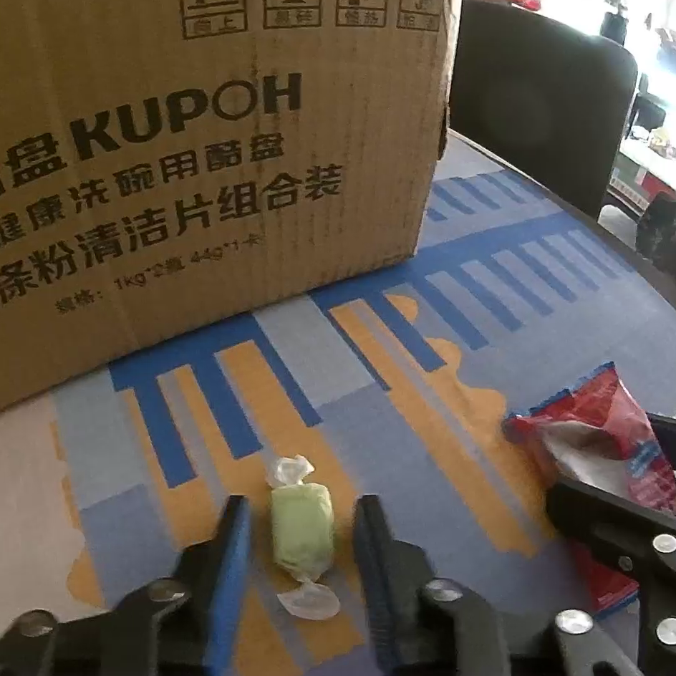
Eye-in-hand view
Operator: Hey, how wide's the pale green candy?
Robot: 1.7cm
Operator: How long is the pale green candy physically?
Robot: 2.7cm
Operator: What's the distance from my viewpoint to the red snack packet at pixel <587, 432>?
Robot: 12.5cm
